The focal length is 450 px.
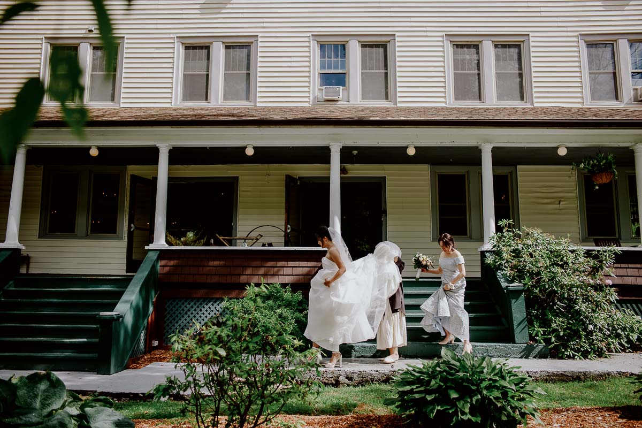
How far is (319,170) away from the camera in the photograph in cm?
1109

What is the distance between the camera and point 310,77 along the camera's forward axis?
10789mm

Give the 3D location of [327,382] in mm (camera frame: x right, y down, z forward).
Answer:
(88, 2224, 5965)

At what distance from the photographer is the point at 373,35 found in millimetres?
10844

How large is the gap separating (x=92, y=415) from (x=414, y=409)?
2.43 m

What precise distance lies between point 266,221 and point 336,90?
3520 mm

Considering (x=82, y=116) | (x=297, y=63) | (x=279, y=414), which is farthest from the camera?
(x=297, y=63)

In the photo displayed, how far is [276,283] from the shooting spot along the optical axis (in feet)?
26.8

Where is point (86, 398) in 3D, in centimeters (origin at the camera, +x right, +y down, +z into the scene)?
(-284, 224, 546)

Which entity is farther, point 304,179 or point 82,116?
point 304,179

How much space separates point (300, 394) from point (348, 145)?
19.9 feet

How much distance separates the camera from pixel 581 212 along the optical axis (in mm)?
10594

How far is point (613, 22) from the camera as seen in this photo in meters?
10.6

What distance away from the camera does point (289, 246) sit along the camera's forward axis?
34.1ft

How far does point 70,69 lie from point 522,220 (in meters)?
11.1

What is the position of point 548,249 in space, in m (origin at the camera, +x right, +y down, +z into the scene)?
(3.90, 0.60, 7.74)

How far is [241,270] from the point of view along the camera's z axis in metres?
8.52

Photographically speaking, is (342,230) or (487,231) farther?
(342,230)

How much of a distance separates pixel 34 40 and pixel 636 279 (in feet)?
46.8

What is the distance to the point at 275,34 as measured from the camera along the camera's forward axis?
1096 cm

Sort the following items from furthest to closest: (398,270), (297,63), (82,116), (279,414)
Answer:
1. (297,63)
2. (398,270)
3. (279,414)
4. (82,116)

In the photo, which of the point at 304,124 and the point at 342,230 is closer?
the point at 304,124

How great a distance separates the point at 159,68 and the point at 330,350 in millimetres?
8278
